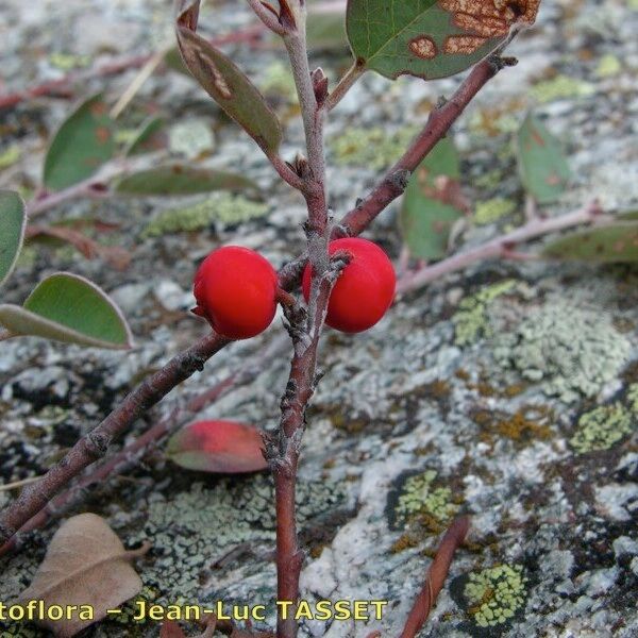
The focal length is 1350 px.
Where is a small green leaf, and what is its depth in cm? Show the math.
Location: (181, 181)
Endpoints: (115, 184), (252, 181)
Span in the image = sqrt((252 - 115)**2 + (184 - 181)**2) = 137 px
True span ~ 1.5 cm
Distance = focal length * true span / span in the image = 1350 * 1.5 / 137 = 14.8 cm
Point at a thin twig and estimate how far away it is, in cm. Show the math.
Location: (499, 246)
Endpoints: (397, 286), (599, 207)
Span in the image = sqrt((599 - 397)**2 + (286 - 207)**2) = 217 px
True span ~ 2.3 cm
Distance = focal length * true span / span in the image = 1350 * 2.3 / 217 = 14.3 cm
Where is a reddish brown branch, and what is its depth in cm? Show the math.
Location: (419, 147)
Endpoints: (349, 234), (498, 55)
Span in the image = sqrt((498 - 349)**2 + (234 - 55)**2) = 233 px
True span ~ 1.9 cm
Distance = focal length * true span / span in the image = 1350 * 1.9 / 233 = 11.0 cm
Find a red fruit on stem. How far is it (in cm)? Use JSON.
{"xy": [357, 286], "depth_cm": 10.4}
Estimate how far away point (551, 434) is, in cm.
12.3
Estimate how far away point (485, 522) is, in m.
0.115
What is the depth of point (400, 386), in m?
0.132
